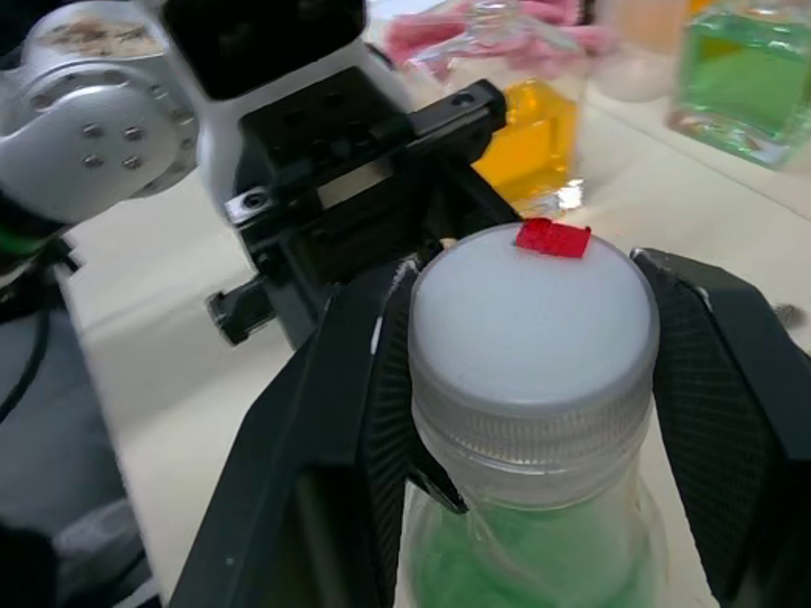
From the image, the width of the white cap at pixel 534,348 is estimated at 3 centimetres.
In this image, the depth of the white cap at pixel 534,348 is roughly 8 centimetres.
